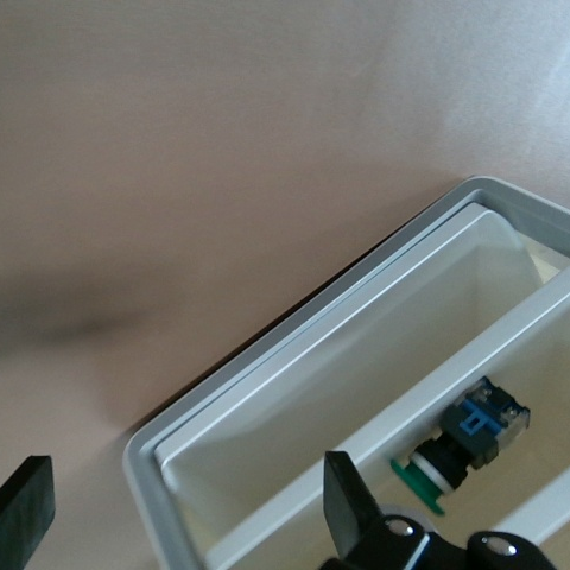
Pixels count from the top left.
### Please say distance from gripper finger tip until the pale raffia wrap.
not in this picture

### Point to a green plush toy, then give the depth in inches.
not in frame

### Please report the left/right offset of the green-capped button at pixel x=444, y=457 from the gripper.
5.5 inches right

